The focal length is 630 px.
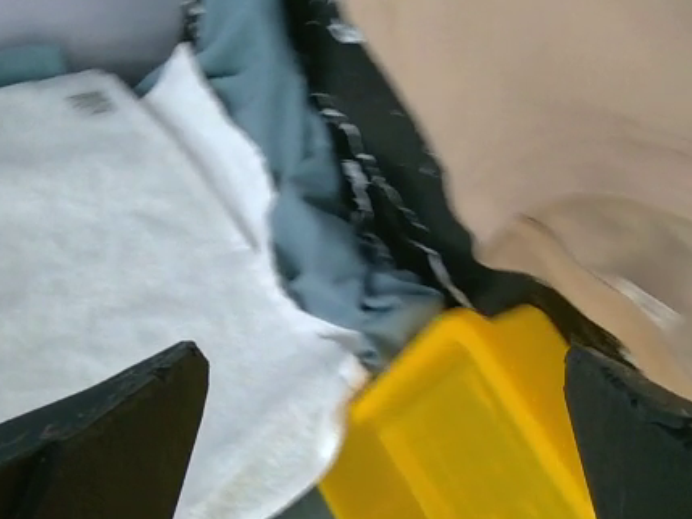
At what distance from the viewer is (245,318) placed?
456 millimetres

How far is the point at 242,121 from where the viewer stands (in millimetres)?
457

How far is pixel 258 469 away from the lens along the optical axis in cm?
39.1

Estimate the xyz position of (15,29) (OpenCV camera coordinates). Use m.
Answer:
(-0.240, -0.167, 0.477)

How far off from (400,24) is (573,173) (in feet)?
0.437

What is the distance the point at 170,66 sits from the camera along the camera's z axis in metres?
0.486

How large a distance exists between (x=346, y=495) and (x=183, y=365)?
1.189ft

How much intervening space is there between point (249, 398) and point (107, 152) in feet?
0.697

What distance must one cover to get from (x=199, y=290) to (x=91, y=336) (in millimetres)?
77

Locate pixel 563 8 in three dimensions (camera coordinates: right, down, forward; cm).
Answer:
(9.2, -10.6, 26.0)

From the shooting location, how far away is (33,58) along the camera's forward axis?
0.493 meters

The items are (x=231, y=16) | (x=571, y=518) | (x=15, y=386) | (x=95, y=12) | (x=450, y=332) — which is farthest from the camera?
(x=95, y=12)

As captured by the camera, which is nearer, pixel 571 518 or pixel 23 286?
pixel 571 518

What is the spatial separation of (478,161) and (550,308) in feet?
0.277

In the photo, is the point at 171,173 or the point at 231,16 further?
the point at 171,173

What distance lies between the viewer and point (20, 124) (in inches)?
18.38

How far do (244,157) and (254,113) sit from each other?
0.128 feet

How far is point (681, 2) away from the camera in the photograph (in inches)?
8.73

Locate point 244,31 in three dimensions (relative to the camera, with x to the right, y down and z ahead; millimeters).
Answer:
(-66, -151, 423)

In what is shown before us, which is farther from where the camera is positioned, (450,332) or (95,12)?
(95,12)

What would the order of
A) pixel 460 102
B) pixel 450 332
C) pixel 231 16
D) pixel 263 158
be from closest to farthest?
1. pixel 450 332
2. pixel 460 102
3. pixel 231 16
4. pixel 263 158

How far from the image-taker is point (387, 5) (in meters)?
0.342

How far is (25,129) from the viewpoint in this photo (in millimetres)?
466
